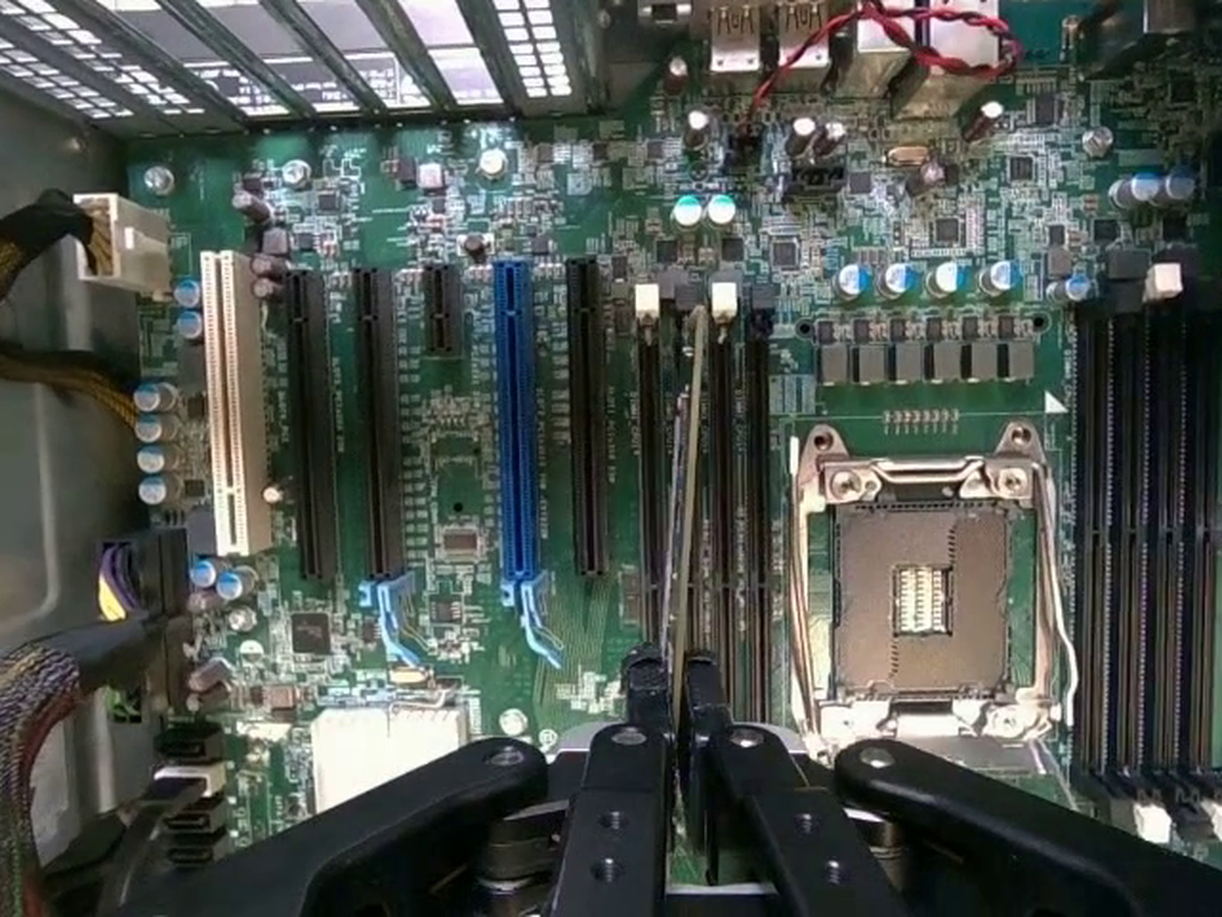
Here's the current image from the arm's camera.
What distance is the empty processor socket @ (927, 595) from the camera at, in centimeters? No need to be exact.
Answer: 22 cm.
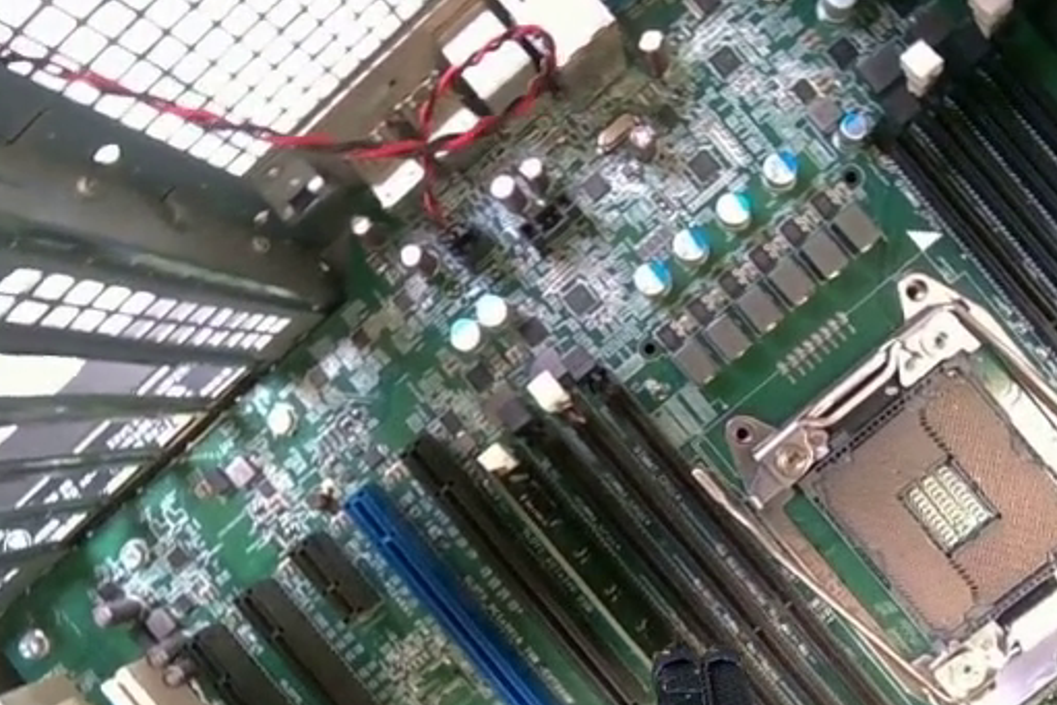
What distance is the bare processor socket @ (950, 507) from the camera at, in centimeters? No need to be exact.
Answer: 21 cm.
